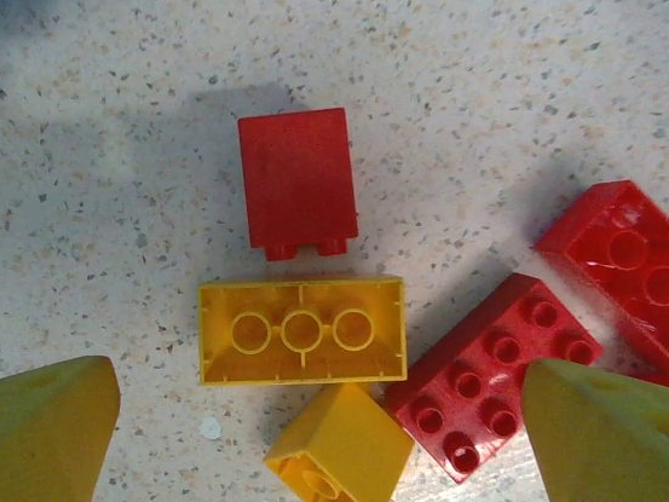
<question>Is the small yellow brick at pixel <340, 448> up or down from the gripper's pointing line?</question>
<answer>down</answer>
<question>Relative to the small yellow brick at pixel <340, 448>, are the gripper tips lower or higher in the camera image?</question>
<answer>higher</answer>
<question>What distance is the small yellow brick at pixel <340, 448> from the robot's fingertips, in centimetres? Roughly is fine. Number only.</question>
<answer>6</answer>
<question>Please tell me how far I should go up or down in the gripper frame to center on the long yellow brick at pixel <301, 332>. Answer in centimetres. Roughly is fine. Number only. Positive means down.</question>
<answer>3</answer>
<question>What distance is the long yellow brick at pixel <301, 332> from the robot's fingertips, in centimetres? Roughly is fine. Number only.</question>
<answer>5</answer>
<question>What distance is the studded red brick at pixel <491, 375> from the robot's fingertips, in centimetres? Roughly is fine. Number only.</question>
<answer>8</answer>
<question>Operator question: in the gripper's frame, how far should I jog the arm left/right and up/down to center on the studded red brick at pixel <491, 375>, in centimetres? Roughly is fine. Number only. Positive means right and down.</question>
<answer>[6, 4]</answer>
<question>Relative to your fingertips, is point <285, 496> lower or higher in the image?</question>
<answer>lower</answer>
